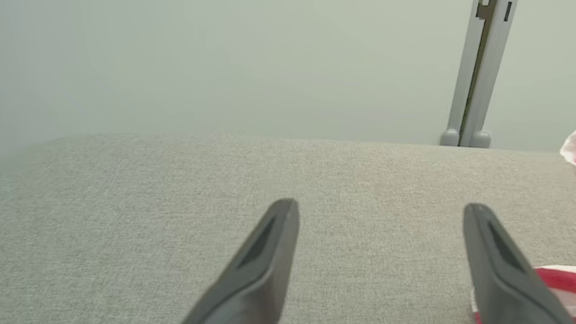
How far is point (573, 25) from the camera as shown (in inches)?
28.57

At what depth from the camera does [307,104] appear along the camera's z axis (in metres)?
0.845

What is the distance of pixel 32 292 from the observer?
28.1 centimetres

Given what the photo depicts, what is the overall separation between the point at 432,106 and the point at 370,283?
0.638 metres

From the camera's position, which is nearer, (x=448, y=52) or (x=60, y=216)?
(x=60, y=216)

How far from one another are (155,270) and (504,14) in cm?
75.0

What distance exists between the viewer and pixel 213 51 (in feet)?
2.661

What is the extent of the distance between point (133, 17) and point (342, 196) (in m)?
0.599

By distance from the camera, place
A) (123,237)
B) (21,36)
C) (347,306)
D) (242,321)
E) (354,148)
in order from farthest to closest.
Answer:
(21,36) → (354,148) → (123,237) → (347,306) → (242,321)

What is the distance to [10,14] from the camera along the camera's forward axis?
80.9 cm

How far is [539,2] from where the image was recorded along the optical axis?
0.716 meters

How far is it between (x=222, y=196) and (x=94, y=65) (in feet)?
1.944

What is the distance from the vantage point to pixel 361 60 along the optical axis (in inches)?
31.34

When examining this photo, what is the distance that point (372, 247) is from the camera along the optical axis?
300mm

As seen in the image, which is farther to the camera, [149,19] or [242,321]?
[149,19]

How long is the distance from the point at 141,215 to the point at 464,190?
28.1 centimetres

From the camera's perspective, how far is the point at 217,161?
16.82 inches

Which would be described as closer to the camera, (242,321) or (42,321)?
(242,321)

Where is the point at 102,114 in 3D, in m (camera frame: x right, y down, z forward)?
(-0.351, -0.090, 0.886)

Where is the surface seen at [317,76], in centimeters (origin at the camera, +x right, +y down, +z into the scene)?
(6.0, -16.4, 81.7)

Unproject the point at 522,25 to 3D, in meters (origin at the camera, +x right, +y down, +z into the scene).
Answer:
(0.444, -0.263, 0.739)

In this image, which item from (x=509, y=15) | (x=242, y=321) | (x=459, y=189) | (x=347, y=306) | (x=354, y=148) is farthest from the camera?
(x=509, y=15)

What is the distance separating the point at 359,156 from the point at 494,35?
50.6cm
